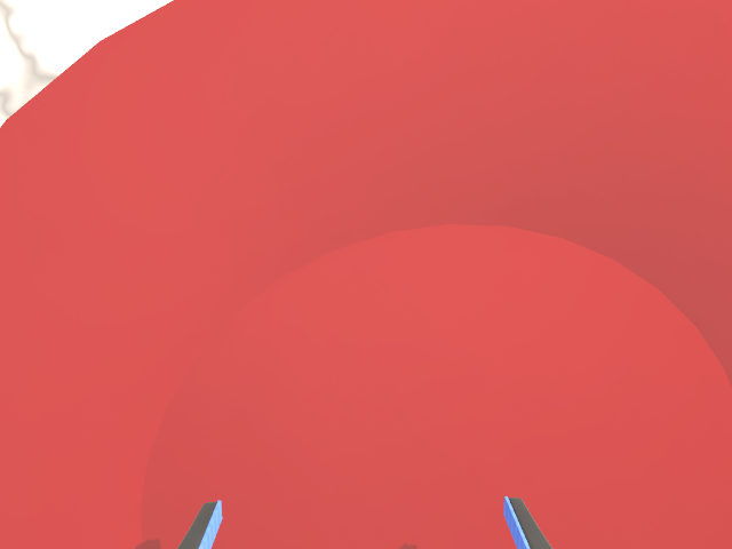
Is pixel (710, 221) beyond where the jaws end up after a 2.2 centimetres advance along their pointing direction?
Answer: no
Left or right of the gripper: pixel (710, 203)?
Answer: right
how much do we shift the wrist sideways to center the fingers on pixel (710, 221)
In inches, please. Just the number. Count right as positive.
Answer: 2.9
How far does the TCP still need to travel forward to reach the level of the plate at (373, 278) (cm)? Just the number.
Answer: 1.3
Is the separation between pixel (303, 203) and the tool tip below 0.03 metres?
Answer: no
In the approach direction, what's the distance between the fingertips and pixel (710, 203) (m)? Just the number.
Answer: 0.010
